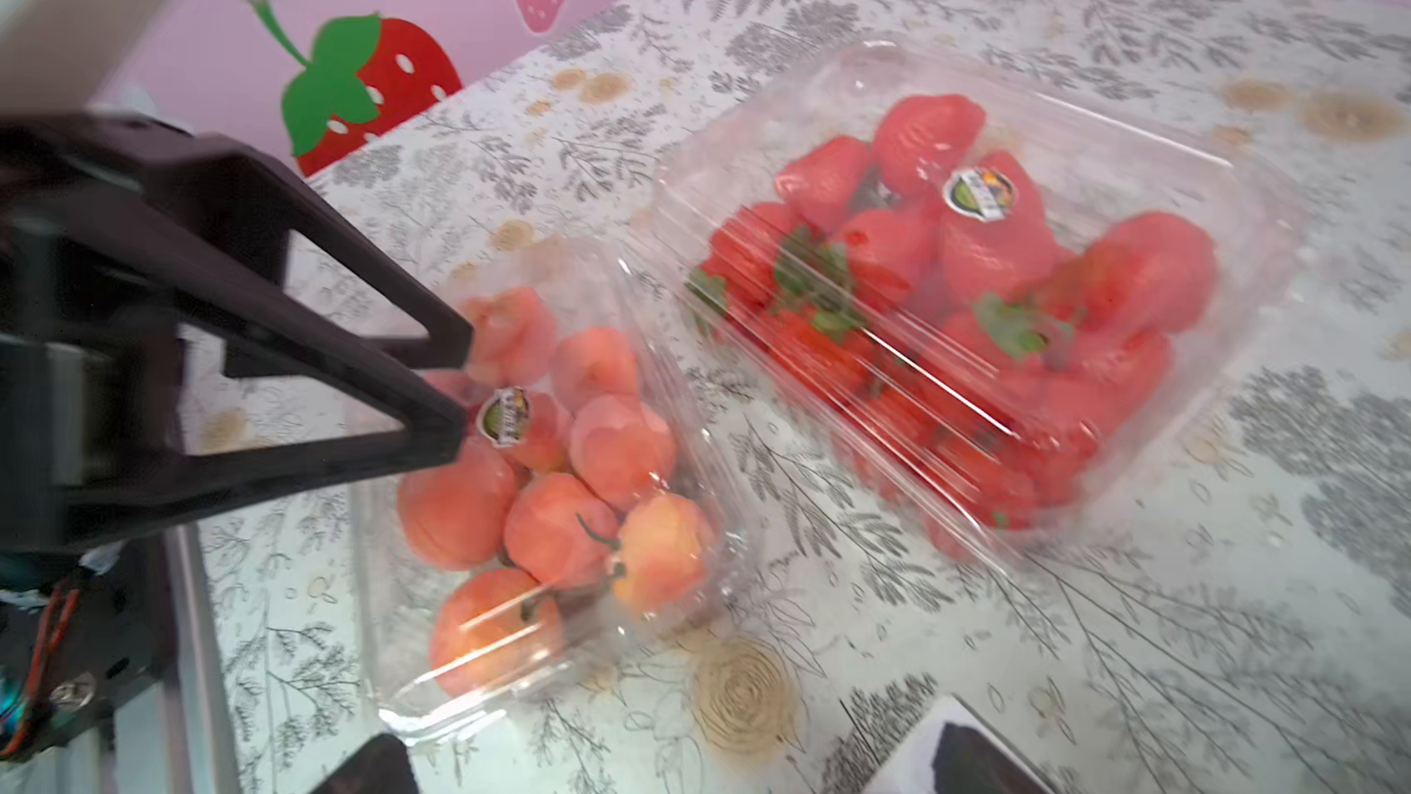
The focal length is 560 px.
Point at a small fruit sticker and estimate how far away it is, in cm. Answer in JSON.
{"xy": [543, 6], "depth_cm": 55.1}
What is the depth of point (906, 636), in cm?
20.7
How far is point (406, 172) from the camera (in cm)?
43.7
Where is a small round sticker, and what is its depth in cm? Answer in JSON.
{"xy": [982, 193], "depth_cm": 18.6}
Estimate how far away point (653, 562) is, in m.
0.193
